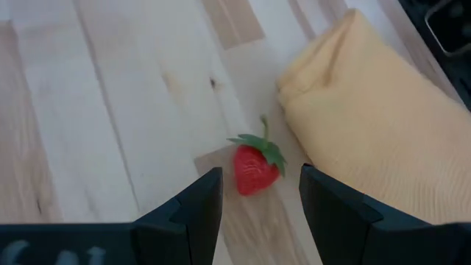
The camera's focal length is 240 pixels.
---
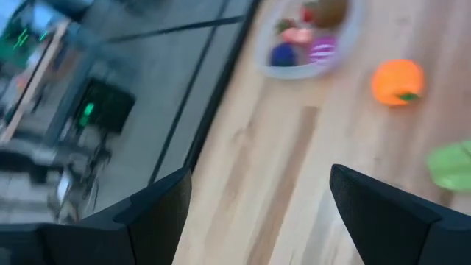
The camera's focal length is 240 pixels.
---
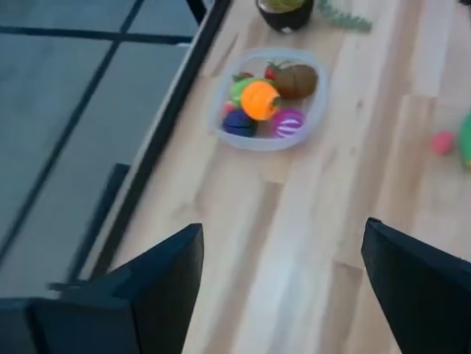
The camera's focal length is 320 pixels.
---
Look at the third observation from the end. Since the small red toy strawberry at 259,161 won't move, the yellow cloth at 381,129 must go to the left in the image to meet it.
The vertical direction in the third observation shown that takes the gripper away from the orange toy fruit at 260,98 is down.
